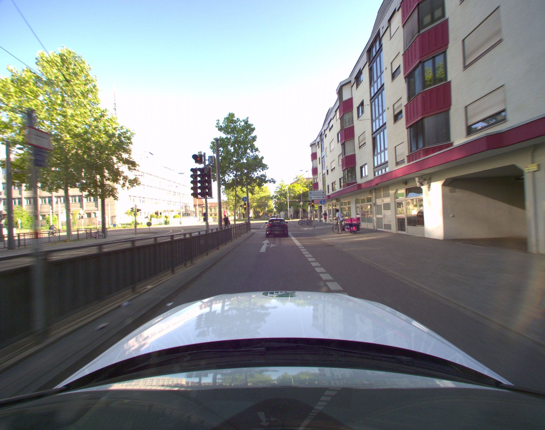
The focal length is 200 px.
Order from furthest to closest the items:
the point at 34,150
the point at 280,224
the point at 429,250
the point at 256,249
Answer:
the point at 280,224, the point at 256,249, the point at 429,250, the point at 34,150

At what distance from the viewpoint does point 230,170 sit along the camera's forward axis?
16060 millimetres

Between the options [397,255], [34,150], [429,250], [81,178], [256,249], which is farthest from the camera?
[81,178]

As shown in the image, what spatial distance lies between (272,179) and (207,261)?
11.4m

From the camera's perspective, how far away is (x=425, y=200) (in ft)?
35.9

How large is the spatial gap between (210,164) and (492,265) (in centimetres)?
1026

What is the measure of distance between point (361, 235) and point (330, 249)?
19.0 ft

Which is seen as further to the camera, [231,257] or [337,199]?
[337,199]

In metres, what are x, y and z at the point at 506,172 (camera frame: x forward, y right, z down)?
(8.88, 10.03, -1.78)

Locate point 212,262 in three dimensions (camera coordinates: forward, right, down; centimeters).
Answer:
(648, -202, 154)

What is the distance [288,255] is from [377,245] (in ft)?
14.5

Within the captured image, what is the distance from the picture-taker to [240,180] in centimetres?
1689

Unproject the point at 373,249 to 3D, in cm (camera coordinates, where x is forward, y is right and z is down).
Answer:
(866, 414, 148)

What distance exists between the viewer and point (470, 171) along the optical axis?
840 cm

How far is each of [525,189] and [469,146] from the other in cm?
211

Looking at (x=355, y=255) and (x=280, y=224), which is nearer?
(x=355, y=255)

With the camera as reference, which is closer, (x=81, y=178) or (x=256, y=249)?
(x=256, y=249)

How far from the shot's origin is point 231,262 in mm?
6949

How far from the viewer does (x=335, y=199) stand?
26818mm

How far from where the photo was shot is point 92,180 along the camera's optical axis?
55.7ft

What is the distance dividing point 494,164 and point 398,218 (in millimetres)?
6609

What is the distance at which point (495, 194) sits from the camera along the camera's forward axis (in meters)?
9.94

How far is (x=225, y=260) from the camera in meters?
7.32
